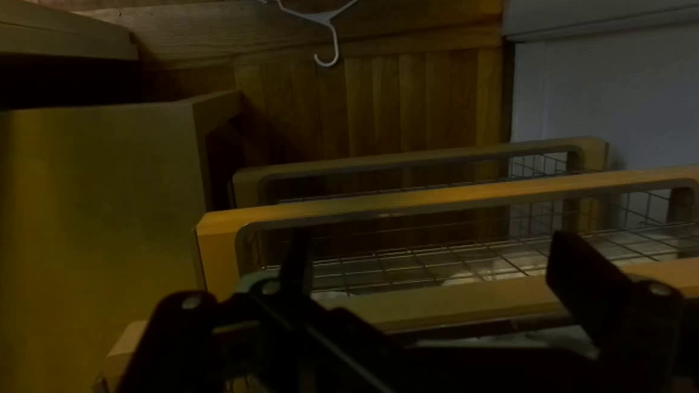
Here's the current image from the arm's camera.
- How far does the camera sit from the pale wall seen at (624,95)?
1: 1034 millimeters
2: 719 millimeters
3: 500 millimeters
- 2: 719 millimeters
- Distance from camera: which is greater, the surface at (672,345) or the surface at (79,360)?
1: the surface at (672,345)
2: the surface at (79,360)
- 2: the surface at (79,360)
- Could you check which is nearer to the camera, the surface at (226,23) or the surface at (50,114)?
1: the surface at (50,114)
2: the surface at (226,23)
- 1: the surface at (50,114)
